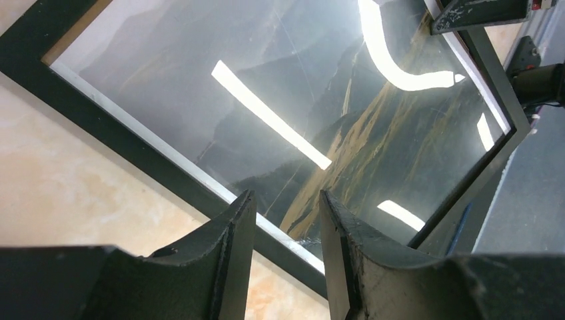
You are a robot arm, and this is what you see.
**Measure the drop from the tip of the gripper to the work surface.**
About 143 mm.

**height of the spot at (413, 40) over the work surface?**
About 59 mm.

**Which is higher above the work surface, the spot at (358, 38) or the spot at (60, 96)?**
The spot at (358, 38).

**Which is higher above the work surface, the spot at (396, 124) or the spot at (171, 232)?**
The spot at (396, 124).

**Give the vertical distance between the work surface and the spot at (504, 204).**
About 0 mm.

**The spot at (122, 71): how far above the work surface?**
About 22 mm.

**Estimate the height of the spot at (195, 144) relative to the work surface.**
About 18 mm.

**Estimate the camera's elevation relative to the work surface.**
About 273 mm.

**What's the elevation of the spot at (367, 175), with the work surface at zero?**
About 32 mm.

